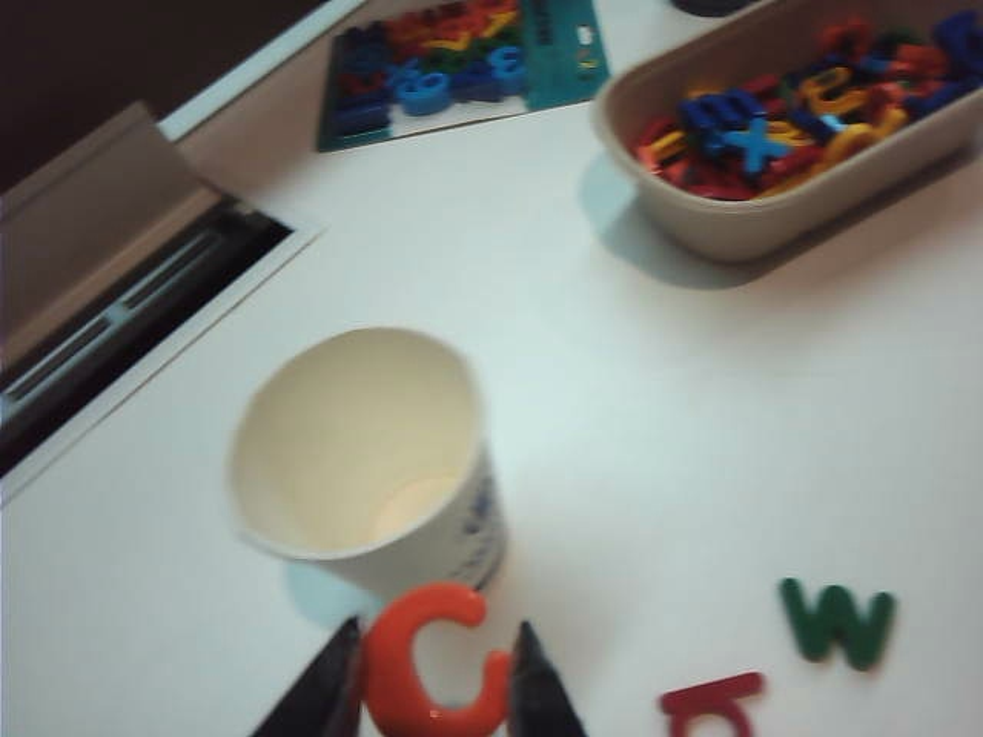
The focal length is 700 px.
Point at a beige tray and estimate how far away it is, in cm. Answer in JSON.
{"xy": [770, 37], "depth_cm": 33.7}
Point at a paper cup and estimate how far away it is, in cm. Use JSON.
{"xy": [360, 475], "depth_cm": 23.9}
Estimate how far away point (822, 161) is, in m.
0.29
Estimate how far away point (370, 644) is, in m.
0.10
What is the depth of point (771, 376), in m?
0.27
